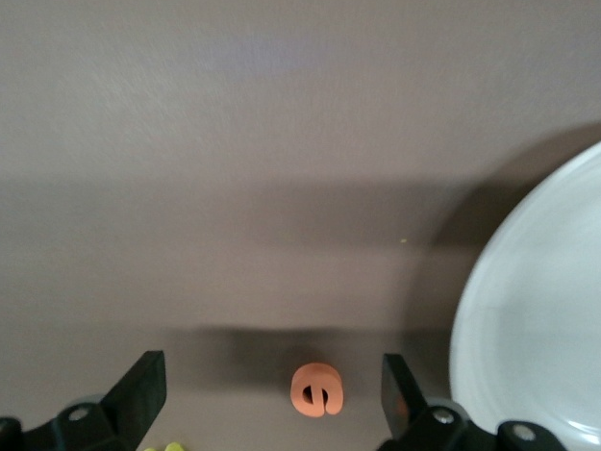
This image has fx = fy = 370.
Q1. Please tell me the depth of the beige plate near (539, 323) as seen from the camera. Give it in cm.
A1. The beige plate near (539, 323) sits about 17.2 cm away.

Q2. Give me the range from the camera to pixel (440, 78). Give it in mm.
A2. Close to 156 mm.

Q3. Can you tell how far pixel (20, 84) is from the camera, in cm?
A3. The depth is 16.3 cm.

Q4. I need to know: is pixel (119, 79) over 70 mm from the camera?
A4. yep

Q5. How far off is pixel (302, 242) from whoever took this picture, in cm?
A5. The depth is 17.2 cm.

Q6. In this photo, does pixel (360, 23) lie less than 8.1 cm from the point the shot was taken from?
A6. nope

